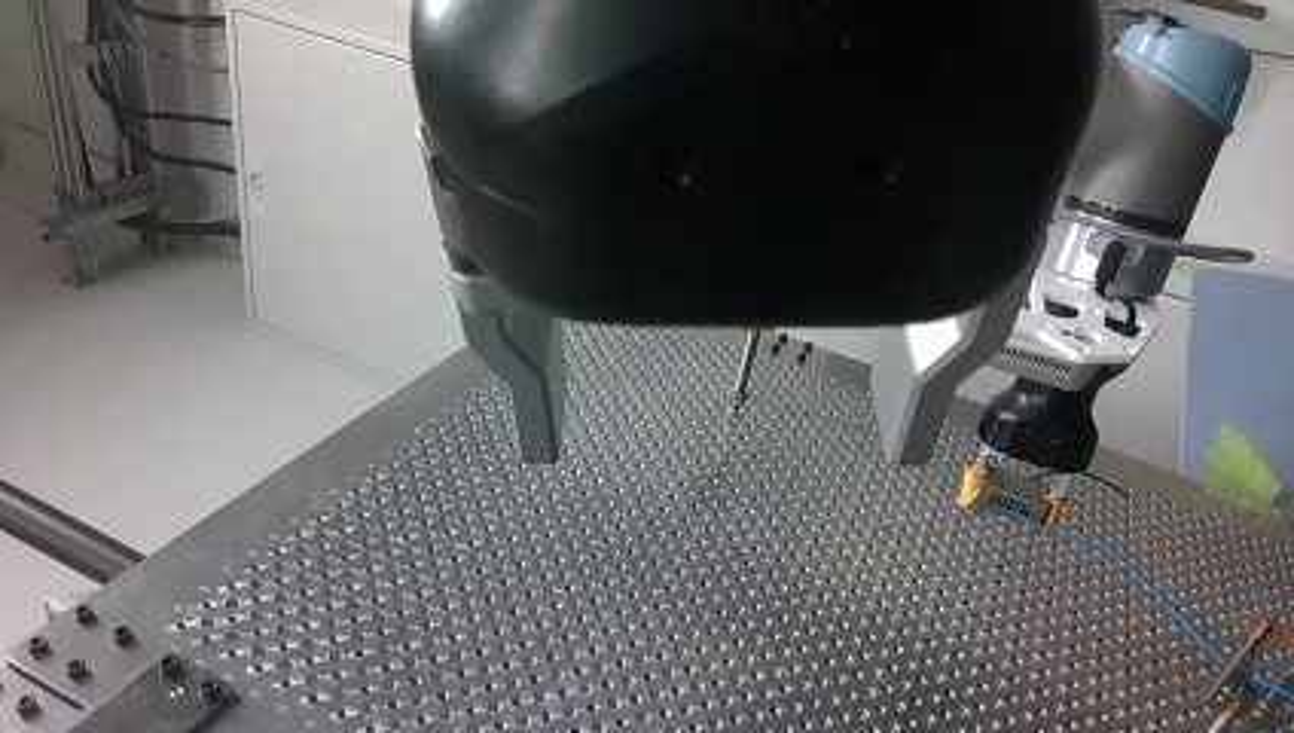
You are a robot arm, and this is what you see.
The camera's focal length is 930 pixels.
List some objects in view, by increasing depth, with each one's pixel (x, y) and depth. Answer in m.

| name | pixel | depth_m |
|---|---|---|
| black metal bracket | [86, 670] | 0.523 |
| metal rod | [53, 532] | 0.641 |
| white cabinet | [343, 251] | 1.853 |
| metal rod | [47, 35] | 1.990 |
| metal rod | [90, 53] | 2.090 |
| metal rod | [135, 90] | 2.198 |
| metal rod | [135, 203] | 2.283 |
| metal rod | [138, 184] | 2.299 |

